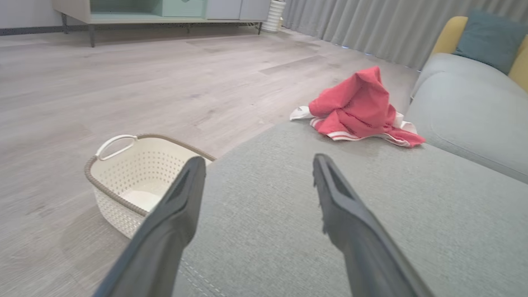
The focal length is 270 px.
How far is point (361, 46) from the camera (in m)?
3.601
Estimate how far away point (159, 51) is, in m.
1.861
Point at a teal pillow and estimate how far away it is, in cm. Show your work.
Location: (490, 39)
Edge pixels: (464, 29), (517, 50)
Apparent size = sqrt((517 - 464)**2 + (50 - 29)**2) = 57 px
Real size ~ 43.9 cm
Distance from the camera = focal length * real size / apparent size = 270 * 43.9 / 57 = 207.9 cm
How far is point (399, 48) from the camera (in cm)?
338.6
